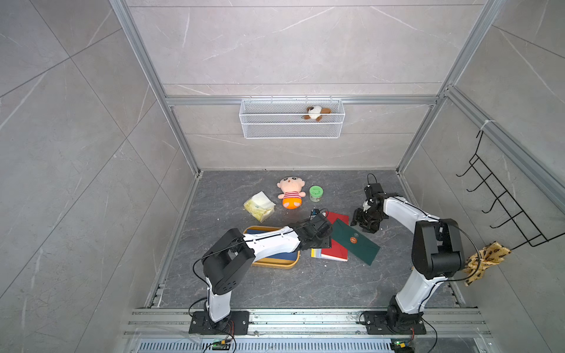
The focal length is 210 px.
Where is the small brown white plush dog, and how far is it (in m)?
(311, 109), 0.891 m
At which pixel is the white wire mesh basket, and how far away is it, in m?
(307, 118), 0.899 m
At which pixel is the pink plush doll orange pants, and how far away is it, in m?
(291, 186), 1.050 m
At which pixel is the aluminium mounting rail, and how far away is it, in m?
(468, 322), 0.761 m
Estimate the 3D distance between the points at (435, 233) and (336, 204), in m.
0.56
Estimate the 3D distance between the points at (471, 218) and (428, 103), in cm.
51.3
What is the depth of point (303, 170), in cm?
122.9
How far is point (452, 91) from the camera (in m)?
0.86
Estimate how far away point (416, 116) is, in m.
1.01
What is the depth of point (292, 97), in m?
0.91
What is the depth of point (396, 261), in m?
0.89
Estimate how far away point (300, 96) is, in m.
0.92
